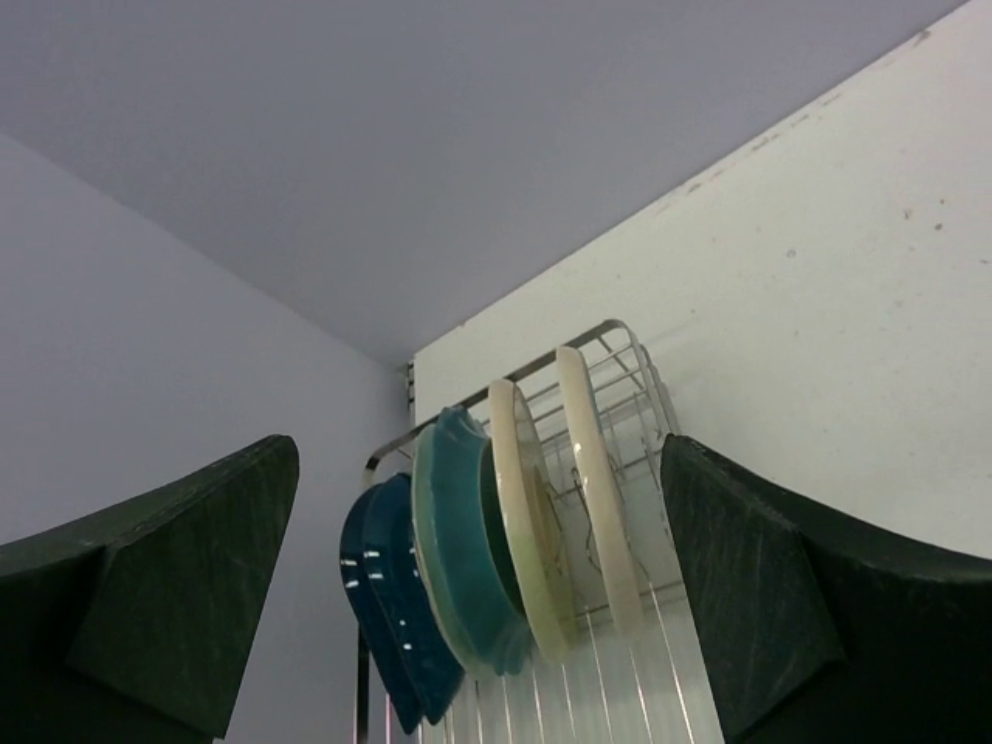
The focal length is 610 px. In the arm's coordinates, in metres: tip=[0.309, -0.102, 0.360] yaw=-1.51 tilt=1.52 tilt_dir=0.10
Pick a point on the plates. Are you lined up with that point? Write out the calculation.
Plates: pixel (465, 558)
Where the gripper would land if lowered straight down: (835, 666)
Error right in the image ≈ -0.162 m
Error up in the image ≈ 0.057 m
Image right, in the arm's axes = (cos(yaw), sin(yaw)) = (cos(-1.51), sin(-1.51)) = (0.061, -0.998)
Image up, in the arm's axes = (-sin(yaw), cos(yaw)) = (0.998, 0.061)
Move = error right × image right + error up × image up = -0.162 × (0.061, -0.998) + 0.057 × (0.998, 0.061) = (0.047, 0.165) m
New position = tip + move = (0.309, -0.102) + (0.047, 0.165) = (0.356, 0.063) m
Length of the move = √(0.047² + 0.165²) = 0.172 m
Lined up (within 0.02 m)? 0.172 ≥ 0.02, so no
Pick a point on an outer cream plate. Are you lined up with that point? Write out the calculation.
Outer cream plate: pixel (597, 496)
Where the gripper would land if lowered straight down: (835, 666)
Error right in the image ≈ -0.057 m
Error up in the image ≈ 0.065 m
Image right, in the arm's axes = (cos(yaw), sin(yaw)) = (cos(-1.51), sin(-1.51)) = (0.061, -0.998)
Image up, in the arm's axes = (-sin(yaw), cos(yaw)) = (0.998, 0.061)
Move = error right × image right + error up × image up = -0.057 × (0.061, -0.998) + 0.065 × (0.998, 0.061) = (0.061, 0.061) m
New position = tip + move = (0.309, -0.102) + (0.061, 0.061) = (0.370, -0.041) m
Length of the move = √(0.061² + 0.061²) = 0.086 m
Lined up (within 0.02 m)? 0.086 ≥ 0.02, so no
